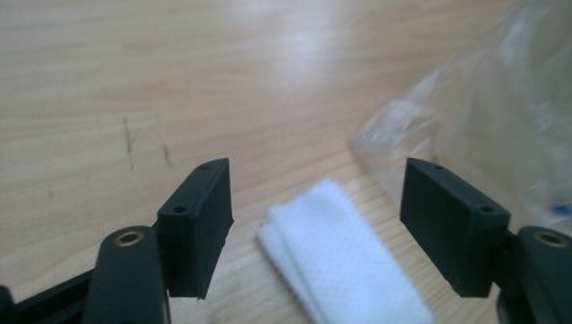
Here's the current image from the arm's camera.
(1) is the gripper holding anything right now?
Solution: no, nothing between the jaws
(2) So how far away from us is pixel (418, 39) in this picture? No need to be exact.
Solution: 31 cm
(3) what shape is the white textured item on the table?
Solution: It's roughly a flat rectangle.
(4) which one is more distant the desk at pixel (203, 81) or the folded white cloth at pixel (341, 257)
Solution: The desk
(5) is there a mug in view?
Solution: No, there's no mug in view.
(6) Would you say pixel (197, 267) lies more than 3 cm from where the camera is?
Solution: Yes
